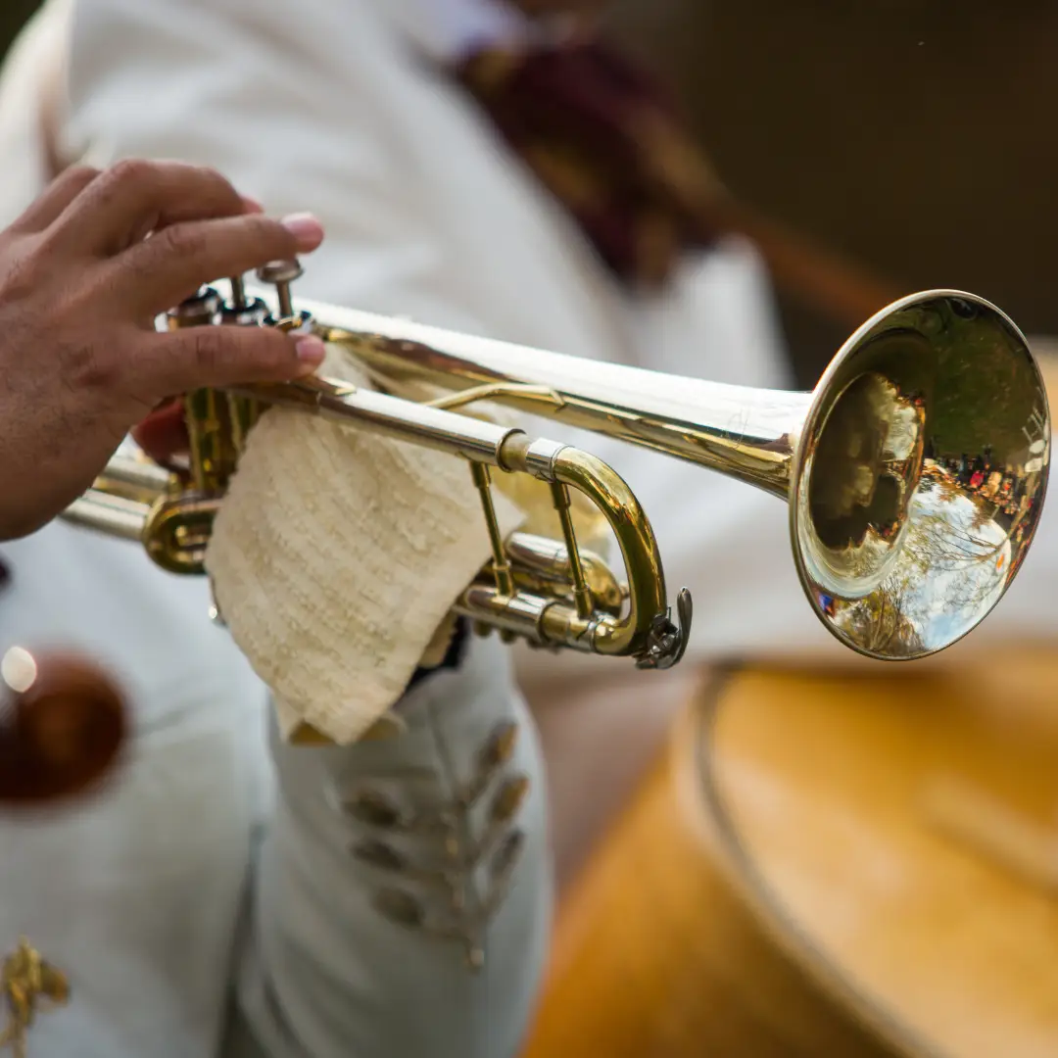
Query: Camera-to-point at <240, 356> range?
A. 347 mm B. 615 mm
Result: B. 615 mm
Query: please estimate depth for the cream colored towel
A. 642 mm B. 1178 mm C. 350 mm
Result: A. 642 mm
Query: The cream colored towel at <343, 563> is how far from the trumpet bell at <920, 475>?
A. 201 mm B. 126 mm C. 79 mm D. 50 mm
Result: A. 201 mm
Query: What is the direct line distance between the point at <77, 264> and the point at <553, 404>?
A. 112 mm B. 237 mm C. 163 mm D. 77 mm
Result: C. 163 mm
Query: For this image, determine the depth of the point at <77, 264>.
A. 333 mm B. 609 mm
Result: B. 609 mm
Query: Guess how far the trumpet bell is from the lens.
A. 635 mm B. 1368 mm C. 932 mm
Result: A. 635 mm
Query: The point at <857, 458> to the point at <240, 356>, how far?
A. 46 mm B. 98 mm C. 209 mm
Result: C. 209 mm
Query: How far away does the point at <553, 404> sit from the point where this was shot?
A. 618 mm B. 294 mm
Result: A. 618 mm
